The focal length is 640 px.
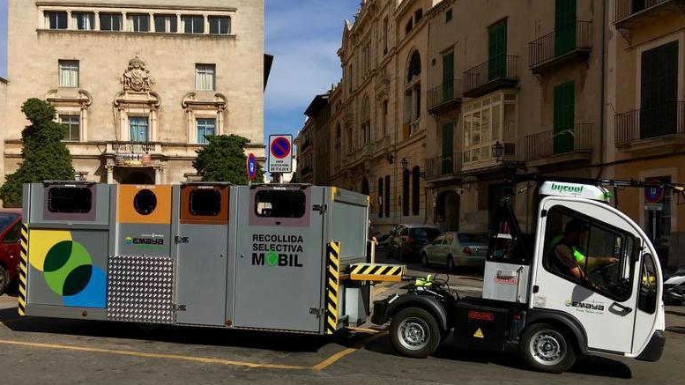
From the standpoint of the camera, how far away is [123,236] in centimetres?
884

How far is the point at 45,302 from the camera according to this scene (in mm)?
9078

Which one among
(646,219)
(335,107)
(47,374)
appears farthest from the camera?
(335,107)

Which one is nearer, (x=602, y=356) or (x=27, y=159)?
(x=602, y=356)

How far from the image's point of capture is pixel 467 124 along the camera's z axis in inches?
1149

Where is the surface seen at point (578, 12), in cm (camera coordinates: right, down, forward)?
(816, -621, 2227)

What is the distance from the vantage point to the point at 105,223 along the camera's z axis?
8883 mm

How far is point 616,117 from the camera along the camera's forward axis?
20.1 metres

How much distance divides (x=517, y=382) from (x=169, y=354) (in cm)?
419

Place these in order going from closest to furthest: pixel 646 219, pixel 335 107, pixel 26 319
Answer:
1. pixel 26 319
2. pixel 646 219
3. pixel 335 107

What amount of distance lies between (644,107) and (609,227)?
1343cm

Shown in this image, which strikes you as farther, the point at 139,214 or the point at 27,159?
the point at 27,159

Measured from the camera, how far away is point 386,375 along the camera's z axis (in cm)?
714

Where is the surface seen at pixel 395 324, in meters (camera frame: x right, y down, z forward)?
(0.68, 1.69, 8.19)

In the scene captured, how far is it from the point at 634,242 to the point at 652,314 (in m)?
0.80

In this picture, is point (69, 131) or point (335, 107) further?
point (335, 107)

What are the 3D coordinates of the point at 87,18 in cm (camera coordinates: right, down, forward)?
(-1831, -1254, 4667)

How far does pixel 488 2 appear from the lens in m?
28.6

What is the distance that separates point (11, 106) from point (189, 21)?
1378 cm

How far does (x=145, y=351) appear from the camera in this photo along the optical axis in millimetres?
8157

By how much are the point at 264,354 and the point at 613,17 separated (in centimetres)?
1744

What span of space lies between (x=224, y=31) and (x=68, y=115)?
1264cm

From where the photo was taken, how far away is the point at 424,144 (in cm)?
3635
